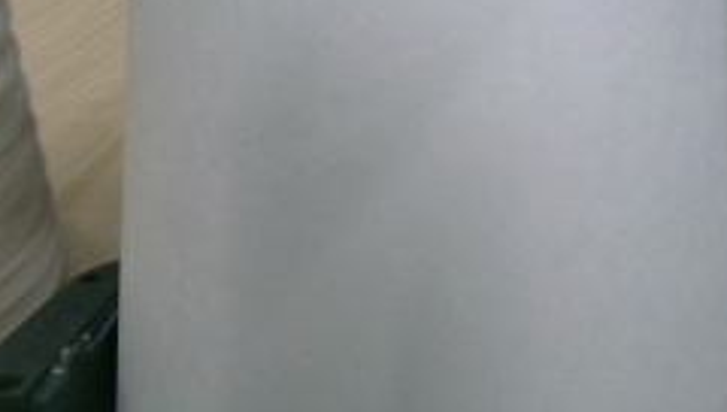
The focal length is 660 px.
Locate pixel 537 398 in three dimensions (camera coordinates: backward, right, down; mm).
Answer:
(-52, 14, 16)

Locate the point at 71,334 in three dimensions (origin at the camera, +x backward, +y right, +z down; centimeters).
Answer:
(-7.1, -3.2, 1.4)

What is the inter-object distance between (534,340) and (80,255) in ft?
0.639

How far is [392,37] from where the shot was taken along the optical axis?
53 mm

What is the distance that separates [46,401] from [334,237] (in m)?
0.033

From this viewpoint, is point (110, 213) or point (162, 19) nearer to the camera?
point (162, 19)

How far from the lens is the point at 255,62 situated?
0.056 metres

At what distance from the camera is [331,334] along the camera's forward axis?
0.054 meters

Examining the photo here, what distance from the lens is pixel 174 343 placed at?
0.060m

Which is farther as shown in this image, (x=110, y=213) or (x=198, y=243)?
(x=110, y=213)

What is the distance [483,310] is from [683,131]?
23mm

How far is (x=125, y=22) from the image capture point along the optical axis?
33.6cm

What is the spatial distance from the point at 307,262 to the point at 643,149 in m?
0.029

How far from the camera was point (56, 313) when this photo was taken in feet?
0.255

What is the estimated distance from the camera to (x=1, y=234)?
0.168m

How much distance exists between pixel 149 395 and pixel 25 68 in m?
0.273

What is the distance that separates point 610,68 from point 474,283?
0.020 m

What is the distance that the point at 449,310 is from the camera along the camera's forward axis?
5.2 cm

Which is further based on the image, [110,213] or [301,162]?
[110,213]

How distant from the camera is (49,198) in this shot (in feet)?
0.633

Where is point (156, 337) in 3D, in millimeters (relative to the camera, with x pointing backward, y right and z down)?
(-62, -20, 13)
